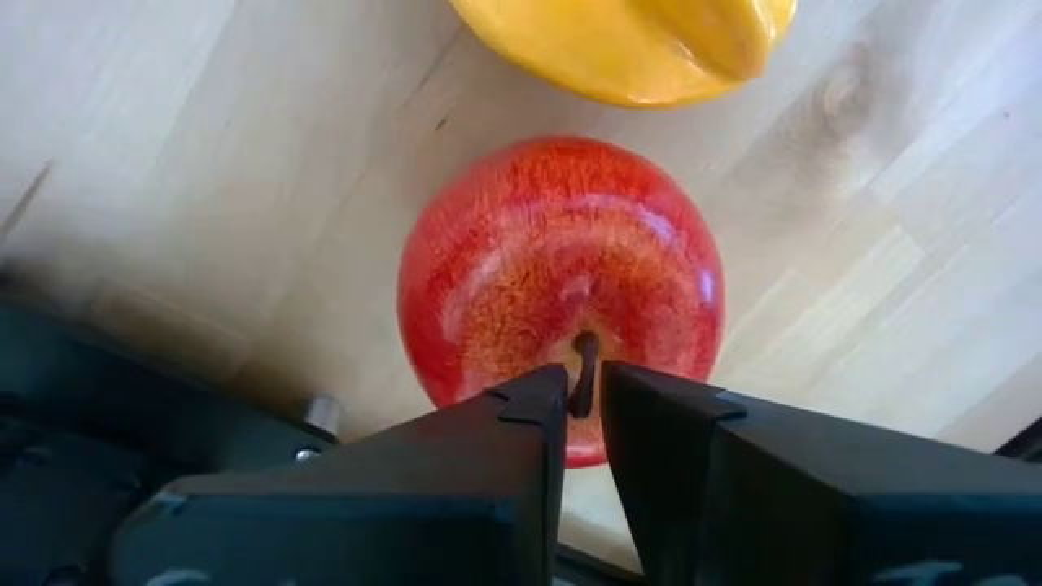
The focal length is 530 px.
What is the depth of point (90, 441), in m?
0.142
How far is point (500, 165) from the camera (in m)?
0.115
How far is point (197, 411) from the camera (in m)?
0.151
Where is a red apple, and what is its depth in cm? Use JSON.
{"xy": [557, 293], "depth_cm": 10.7}
